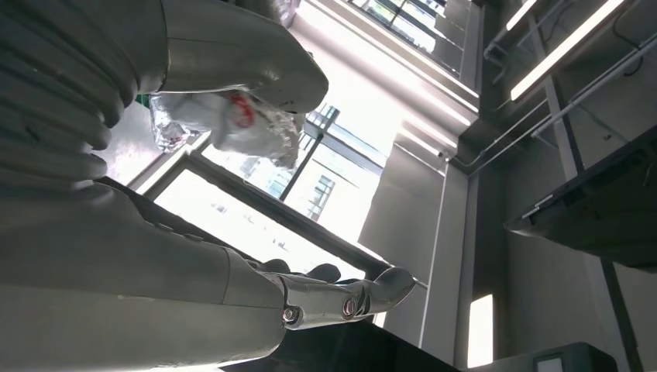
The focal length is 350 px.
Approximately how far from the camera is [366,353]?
0.445 metres

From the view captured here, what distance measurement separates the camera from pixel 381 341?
1.503 ft

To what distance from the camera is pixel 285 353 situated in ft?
1.375

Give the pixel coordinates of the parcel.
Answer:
(232,120)
